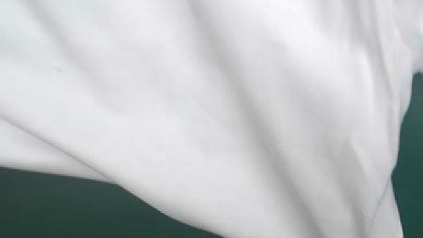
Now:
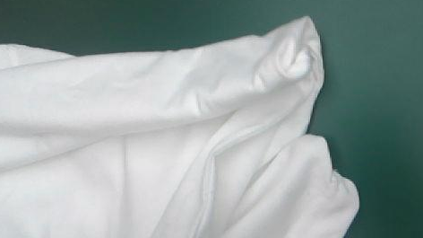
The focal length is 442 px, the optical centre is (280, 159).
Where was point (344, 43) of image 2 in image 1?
out of view
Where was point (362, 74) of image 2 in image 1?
out of view
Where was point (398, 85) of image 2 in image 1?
out of view
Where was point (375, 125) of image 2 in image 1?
out of view
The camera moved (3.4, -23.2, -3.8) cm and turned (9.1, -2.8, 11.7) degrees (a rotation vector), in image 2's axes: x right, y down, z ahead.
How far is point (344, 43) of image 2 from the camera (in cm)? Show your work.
Same point in image 1: out of view, so can't triangulate
Estimated depth ~ 21.8 cm
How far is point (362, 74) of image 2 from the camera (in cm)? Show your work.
Same point in image 1: out of view, so can't triangulate
Estimated depth ~ 21.7 cm
